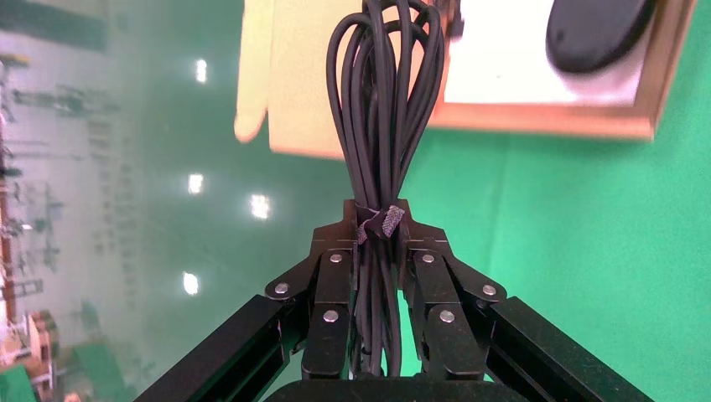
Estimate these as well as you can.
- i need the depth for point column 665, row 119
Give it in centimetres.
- I'd say 24.1 centimetres.
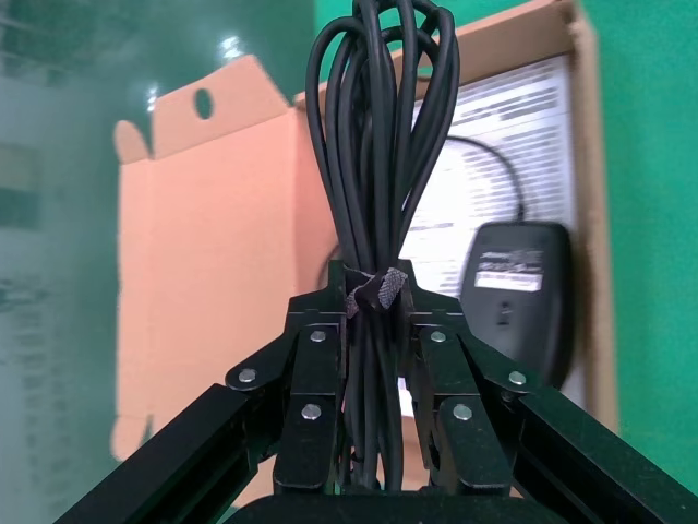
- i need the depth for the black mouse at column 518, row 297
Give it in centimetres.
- I'd say 22.7 centimetres.
